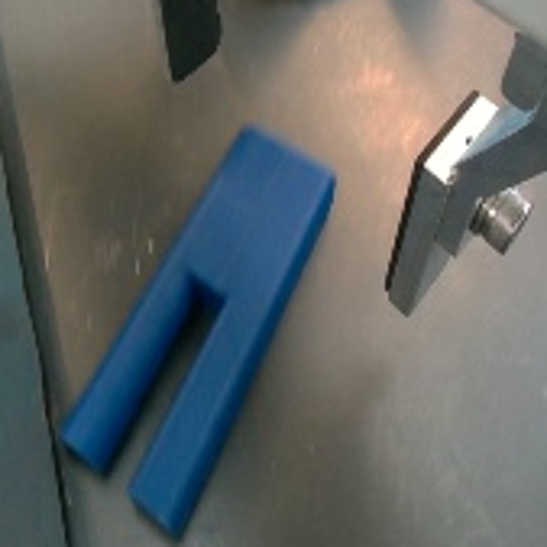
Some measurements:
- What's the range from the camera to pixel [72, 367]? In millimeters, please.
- Approximately 158 millimeters.
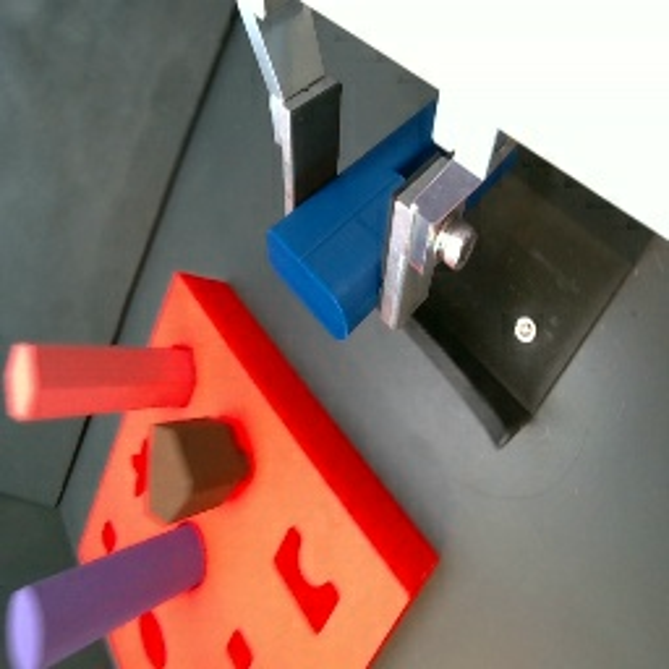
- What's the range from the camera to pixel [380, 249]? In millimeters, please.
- Approximately 142 millimeters.
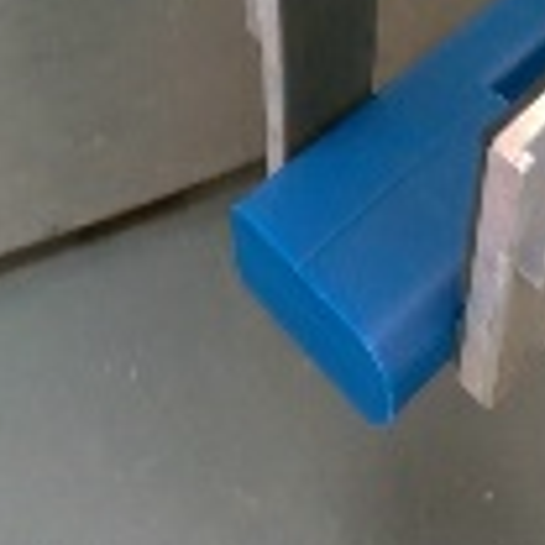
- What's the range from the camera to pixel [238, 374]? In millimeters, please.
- Approximately 256 millimeters.
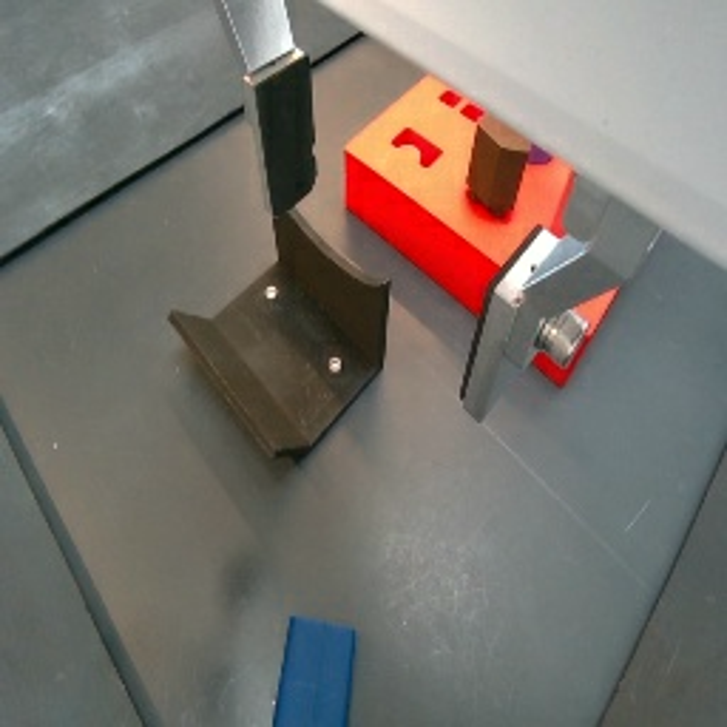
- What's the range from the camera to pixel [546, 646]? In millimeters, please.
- Approximately 261 millimeters.
